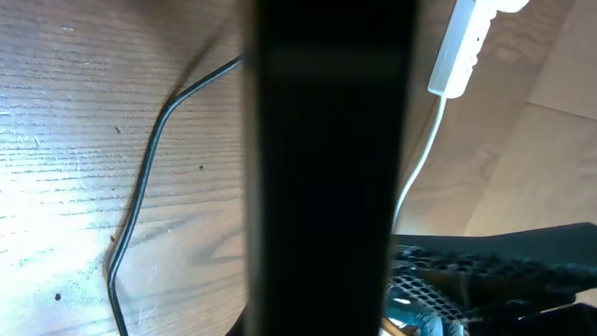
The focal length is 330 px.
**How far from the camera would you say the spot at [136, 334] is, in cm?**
26.6 cm

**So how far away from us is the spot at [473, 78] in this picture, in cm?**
46.6 cm

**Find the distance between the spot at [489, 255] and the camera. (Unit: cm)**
10.6 cm

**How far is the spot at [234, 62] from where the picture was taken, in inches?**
8.7 in

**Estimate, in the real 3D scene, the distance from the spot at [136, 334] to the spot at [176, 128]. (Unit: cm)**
17.8 cm

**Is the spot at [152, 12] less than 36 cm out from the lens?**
yes

